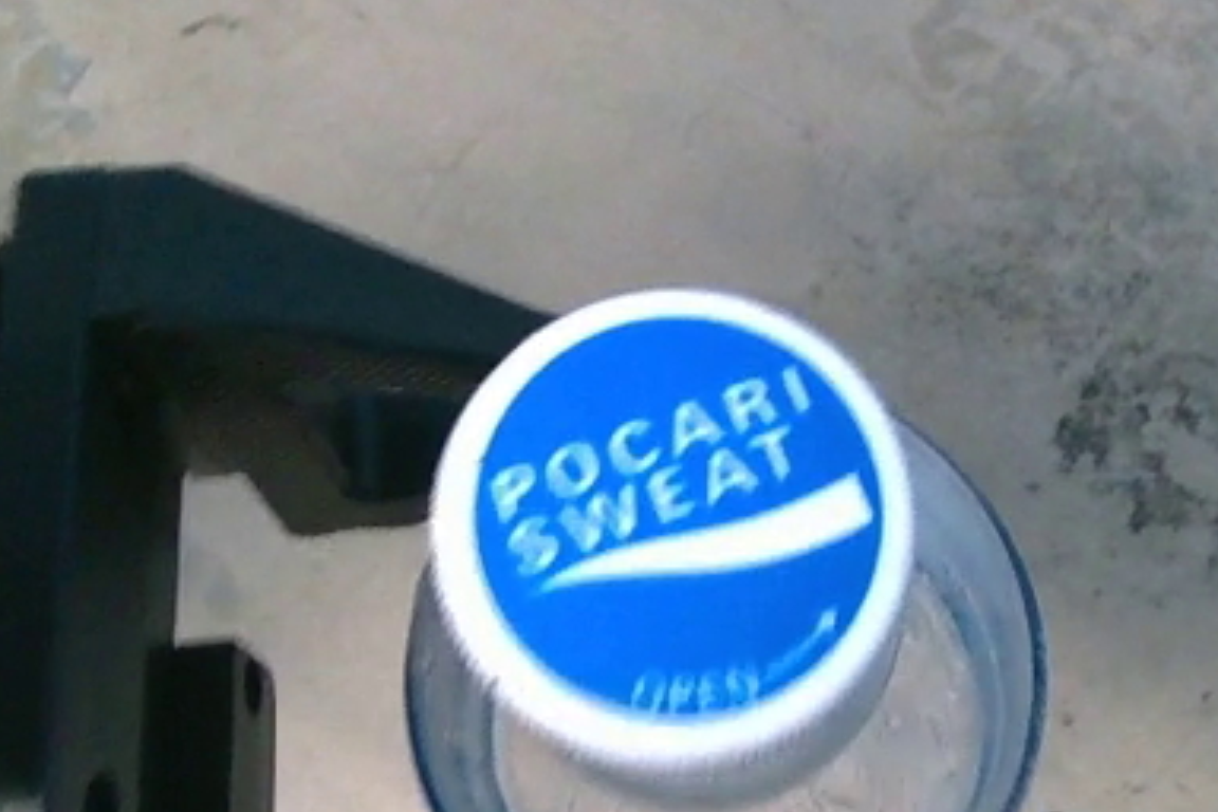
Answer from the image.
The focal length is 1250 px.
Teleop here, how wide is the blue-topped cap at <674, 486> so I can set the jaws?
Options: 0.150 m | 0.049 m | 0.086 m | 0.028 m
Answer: 0.028 m
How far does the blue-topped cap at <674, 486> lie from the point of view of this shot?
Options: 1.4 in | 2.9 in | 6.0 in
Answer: 2.9 in
